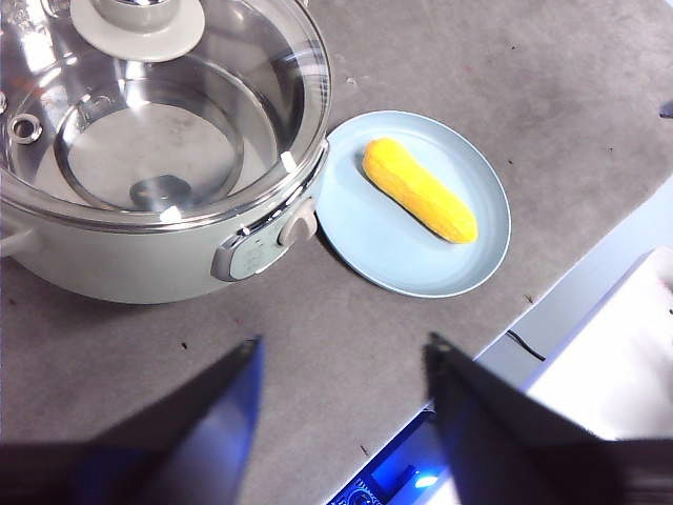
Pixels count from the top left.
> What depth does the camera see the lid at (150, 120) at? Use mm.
390 mm.
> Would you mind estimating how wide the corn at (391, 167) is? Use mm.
39 mm.
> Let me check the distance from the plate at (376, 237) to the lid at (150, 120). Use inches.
8.5 in.
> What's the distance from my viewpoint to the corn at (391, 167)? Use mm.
445 mm.
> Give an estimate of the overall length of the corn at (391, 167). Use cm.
13.3 cm.
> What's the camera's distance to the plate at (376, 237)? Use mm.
440 mm.
